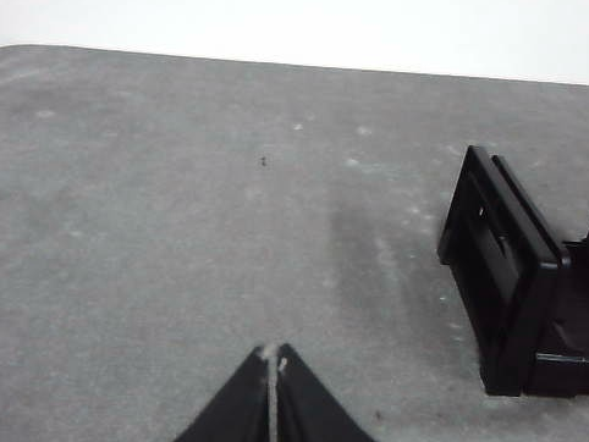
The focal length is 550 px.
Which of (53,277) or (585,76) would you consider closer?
(53,277)

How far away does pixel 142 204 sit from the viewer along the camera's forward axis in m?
0.394

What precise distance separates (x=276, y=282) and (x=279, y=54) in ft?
1.440

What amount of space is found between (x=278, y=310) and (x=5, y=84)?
0.437m

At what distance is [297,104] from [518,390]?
15.48 inches

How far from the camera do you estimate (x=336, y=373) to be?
0.899 ft

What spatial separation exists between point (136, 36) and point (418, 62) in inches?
13.80

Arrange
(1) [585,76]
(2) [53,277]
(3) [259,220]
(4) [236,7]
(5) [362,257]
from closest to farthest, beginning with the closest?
(2) [53,277], (5) [362,257], (3) [259,220], (4) [236,7], (1) [585,76]

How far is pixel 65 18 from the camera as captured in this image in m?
0.672

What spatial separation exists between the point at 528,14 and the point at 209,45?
14.98 inches

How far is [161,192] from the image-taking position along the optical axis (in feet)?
1.345

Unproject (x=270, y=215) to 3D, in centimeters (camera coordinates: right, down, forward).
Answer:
(-1.7, -0.4, 39.5)

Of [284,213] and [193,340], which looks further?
[284,213]

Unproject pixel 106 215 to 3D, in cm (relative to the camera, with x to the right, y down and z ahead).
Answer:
(-12.9, -0.4, 37.8)

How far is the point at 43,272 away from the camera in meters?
0.321

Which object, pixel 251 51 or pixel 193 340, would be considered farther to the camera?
pixel 251 51

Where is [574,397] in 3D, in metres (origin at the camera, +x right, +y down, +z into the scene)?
(0.136, 0.086, 0.274)

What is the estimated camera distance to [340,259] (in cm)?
35.6

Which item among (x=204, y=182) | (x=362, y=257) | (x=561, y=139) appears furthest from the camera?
(x=561, y=139)

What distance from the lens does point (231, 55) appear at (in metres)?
0.696

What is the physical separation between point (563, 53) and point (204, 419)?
733 mm

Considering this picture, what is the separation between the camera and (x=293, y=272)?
0.340 metres

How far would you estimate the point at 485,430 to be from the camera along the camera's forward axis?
25.3cm
